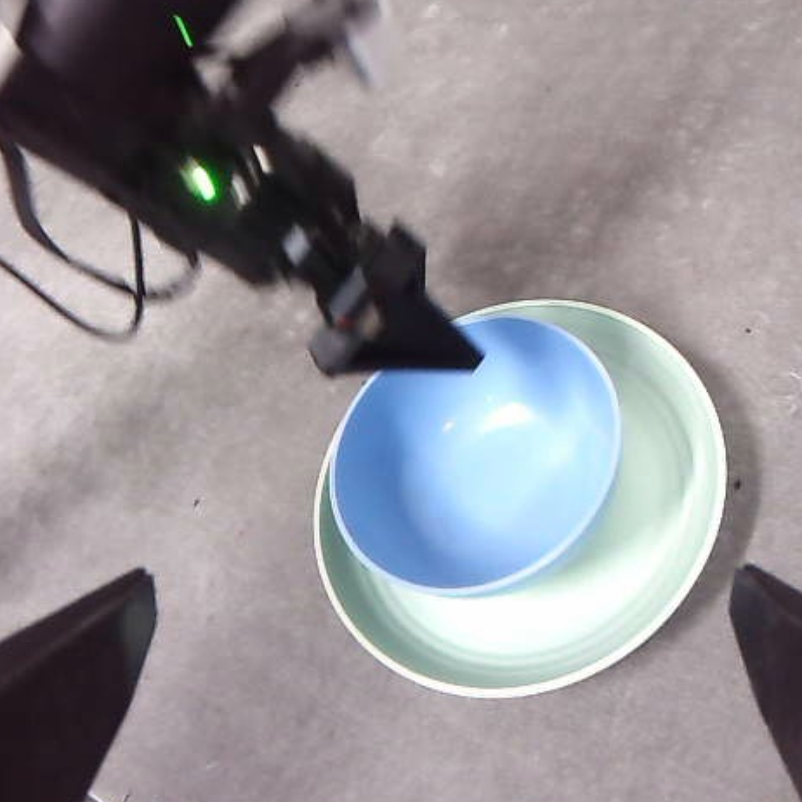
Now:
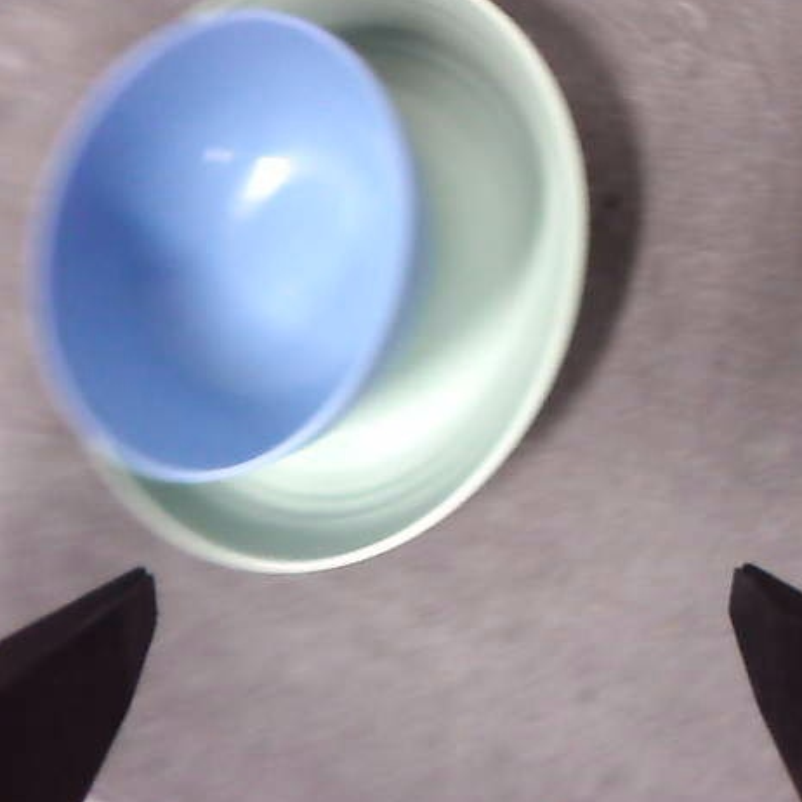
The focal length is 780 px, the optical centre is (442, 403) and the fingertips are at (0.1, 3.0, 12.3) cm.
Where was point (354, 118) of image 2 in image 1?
[586, 398]
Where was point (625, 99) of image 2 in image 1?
[751, 422]
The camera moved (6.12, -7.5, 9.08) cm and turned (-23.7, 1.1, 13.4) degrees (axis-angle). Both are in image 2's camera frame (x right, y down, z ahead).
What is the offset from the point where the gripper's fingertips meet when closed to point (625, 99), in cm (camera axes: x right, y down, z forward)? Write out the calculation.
Same point in image 1: (751, 422)
Lens distortion: small
Without the rotation = (751, 422) rotated by (23.7, -1.1, -13.4) degrees = (719, 6)
Shift in x = 719 - 625 = 94 px
Pixels from centre = 719 - 442 = 277 px
Depth = (focal length · move right - pixels from centre · move ahead) / shift = (780 · 6.12 - 277 · 9.08) / 94 = (4773.6 - 2515.16) / 94 = 2258.44 / 94 = 24.0 cm
Right of the camera = (x - centre x) · depth / focal length = (625 - 442) · 24.0 / 780 = 5.6 cm
Down from the camera = (y - centre y) · depth / focal length = (99 - 403) · 24.0 / 780 = -9.4 cm
Offset = (right, down, depth) - fingertips = (5.6, -9.4, 24.0) - (0.1, 3.0, 12.3) = (5.5, -12.4, 11.7) cm
Between the fingers? no
